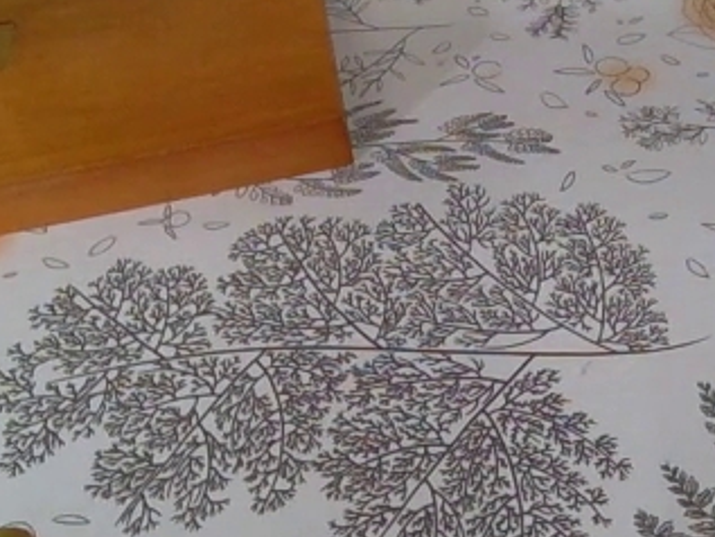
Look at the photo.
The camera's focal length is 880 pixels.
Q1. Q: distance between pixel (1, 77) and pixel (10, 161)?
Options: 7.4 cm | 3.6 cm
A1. 3.6 cm

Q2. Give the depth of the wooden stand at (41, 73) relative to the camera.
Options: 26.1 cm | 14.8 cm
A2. 26.1 cm

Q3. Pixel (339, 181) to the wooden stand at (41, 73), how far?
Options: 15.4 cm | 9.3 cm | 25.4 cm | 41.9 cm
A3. 9.3 cm

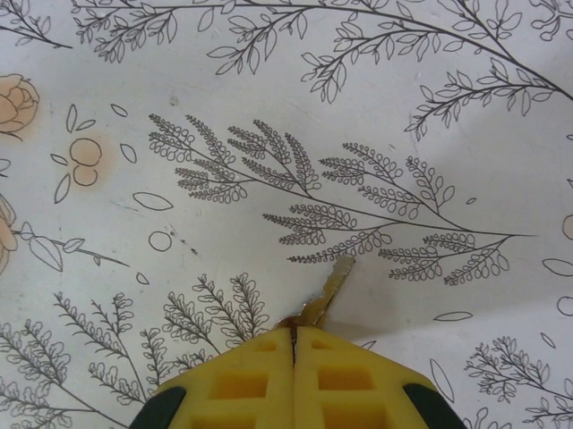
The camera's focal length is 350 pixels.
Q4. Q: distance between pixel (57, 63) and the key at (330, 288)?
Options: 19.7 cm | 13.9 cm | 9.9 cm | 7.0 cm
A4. 9.9 cm

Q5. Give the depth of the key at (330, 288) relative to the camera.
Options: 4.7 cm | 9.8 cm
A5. 9.8 cm

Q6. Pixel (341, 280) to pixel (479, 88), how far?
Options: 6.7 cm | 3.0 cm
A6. 6.7 cm

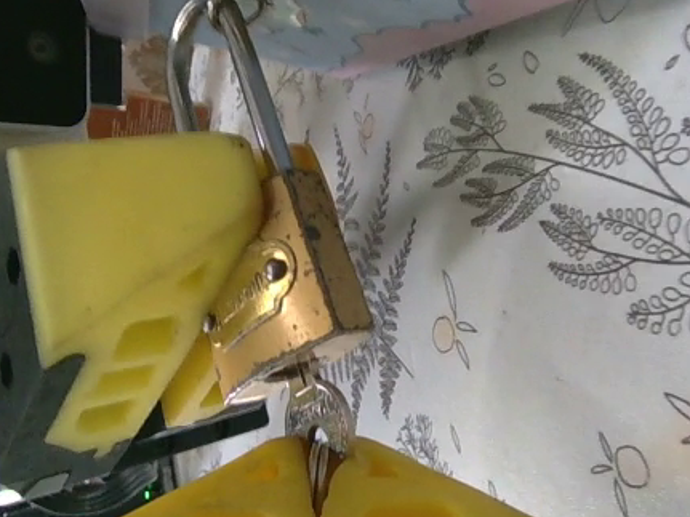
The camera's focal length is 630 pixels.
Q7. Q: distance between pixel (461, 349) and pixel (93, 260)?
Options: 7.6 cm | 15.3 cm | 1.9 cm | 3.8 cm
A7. 7.6 cm

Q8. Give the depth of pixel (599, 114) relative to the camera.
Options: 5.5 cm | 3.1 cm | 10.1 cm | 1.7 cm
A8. 10.1 cm

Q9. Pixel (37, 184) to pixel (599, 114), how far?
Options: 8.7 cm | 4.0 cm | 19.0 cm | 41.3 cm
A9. 8.7 cm

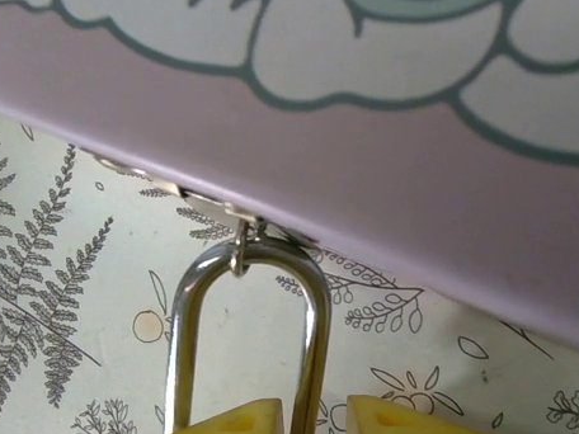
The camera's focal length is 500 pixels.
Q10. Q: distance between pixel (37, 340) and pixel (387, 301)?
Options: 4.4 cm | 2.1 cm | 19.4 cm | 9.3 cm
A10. 9.3 cm

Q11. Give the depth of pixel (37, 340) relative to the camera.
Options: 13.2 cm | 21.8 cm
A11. 13.2 cm

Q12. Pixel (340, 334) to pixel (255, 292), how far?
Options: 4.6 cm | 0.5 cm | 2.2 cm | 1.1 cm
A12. 2.2 cm

